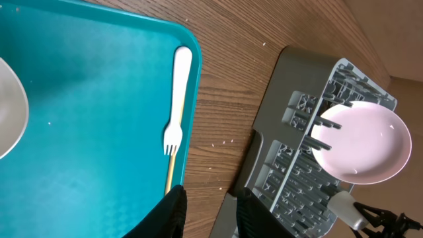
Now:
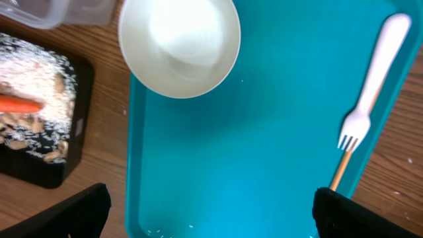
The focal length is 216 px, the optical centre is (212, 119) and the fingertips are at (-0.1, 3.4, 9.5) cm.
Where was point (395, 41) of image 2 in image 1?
[186, 68]
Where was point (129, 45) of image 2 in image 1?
out of view
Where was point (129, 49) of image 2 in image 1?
out of view
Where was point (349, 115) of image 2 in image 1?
[166, 128]
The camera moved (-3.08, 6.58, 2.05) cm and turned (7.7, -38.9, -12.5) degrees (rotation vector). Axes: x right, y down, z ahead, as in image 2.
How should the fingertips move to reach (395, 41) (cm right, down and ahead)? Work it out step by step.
Same point in image 1: (186, 68)
Lens distortion: small
With the camera's turn undone = (186, 68) rotated by (-7.7, 38.9, 12.5) degrees = (356, 106)
Parallax in y = 106 - 41 = 65 px
Pixels from centre = 106 - 119 = -13 px
Depth = (focal length * move down - pixels from centre * move ahead) / parallax = (216 * 6.58 - (-13) * 2.05) / 65 = (1421.28 - (-26.65)) / 65 = 1447.93 / 65 = 22.3 cm
Right of the camera ≈ 19.2 cm
Down from the camera ≈ -8.1 cm
Offset = (right, down, depth) - fingertips = (19.2, -8.1, 22.3) - (-0.1, 3.4, 9.5) = (19.3, -11.5, 12.8) cm
Is that point where the fingertips would close? no
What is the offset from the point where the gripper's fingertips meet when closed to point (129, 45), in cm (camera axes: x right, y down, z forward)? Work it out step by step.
Same point in image 1: out of view, so can't triangulate
Estimated depth ≈ 21.2 cm
Right of the camera = (x - centre x) * depth / focal length = (129 - 212) * 21.2 / 216 = -8.1 cm
Down from the camera = (y - centre y) * depth / focal length = (45 - 119) * 21.2 / 216 = -7.3 cm
Offset = (right, down, depth) - fingertips = (-8.1, -7.3, 21.2) - (-0.1, 3.4, 9.5) = (-8.0, -10.7, 11.7) cm
Is that point where the fingertips would close? no
